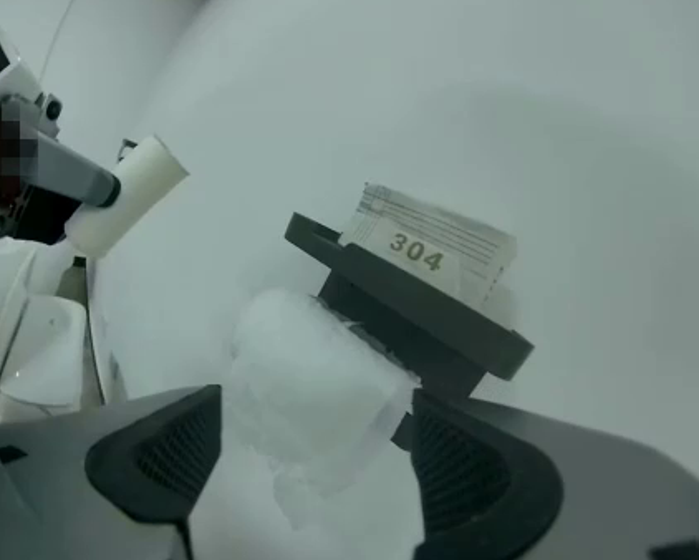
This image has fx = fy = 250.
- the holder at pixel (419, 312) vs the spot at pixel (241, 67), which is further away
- the spot at pixel (241, 67)
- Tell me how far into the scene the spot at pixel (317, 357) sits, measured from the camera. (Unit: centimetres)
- 13.7 centimetres
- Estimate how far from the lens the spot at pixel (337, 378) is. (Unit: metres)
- 0.130 metres
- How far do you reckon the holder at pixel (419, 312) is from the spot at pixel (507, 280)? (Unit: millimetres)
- 106 millimetres
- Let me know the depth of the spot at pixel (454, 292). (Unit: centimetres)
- 14.0 centimetres
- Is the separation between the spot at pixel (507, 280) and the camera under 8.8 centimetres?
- no
